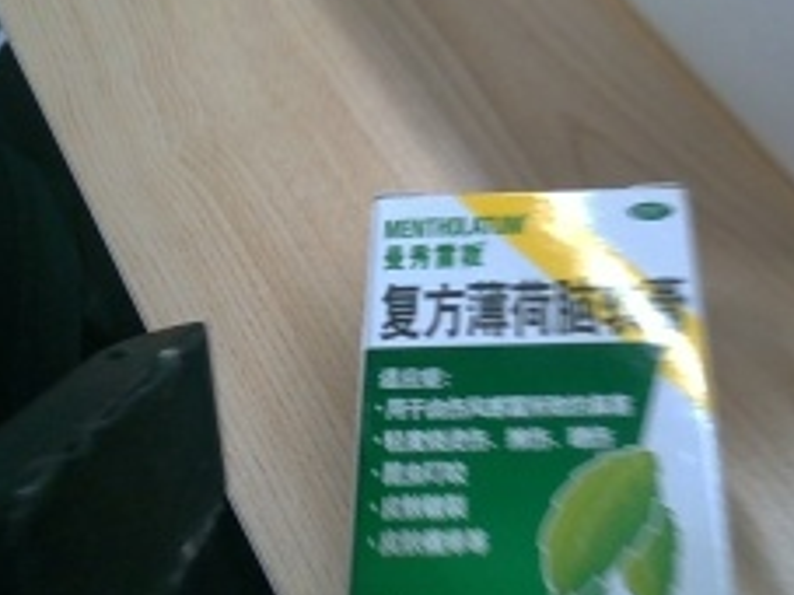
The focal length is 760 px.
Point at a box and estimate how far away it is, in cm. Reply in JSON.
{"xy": [540, 526], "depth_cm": 9.4}
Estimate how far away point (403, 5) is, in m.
0.190
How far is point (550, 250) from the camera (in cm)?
10.8
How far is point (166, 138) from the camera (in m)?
0.177
